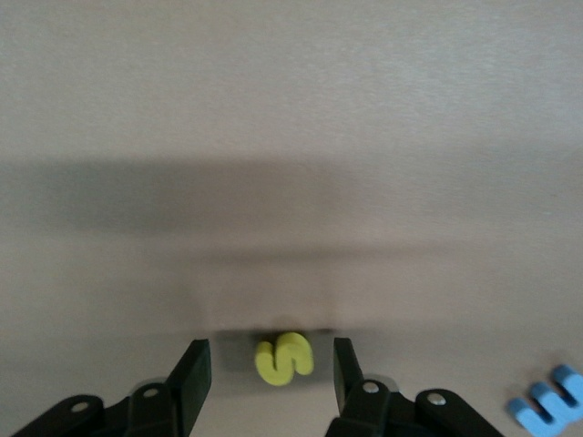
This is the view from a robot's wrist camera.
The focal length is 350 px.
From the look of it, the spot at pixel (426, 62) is 132 millimetres from the camera.
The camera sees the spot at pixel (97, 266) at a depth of 148 millimetres.
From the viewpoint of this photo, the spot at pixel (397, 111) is 136 millimetres away.
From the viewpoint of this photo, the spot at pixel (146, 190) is 140 millimetres away.
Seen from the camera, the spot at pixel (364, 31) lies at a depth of 129 millimetres.
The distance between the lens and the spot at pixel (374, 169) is 142 millimetres.
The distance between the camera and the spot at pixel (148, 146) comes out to 136 millimetres.
